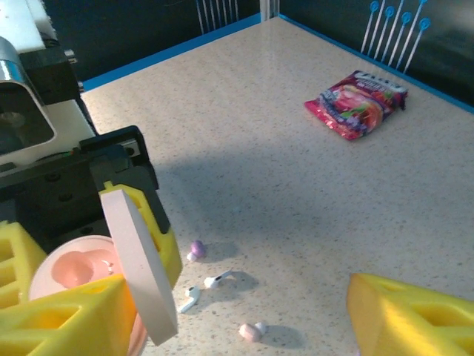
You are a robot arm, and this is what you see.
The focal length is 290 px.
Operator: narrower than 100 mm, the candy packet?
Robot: no
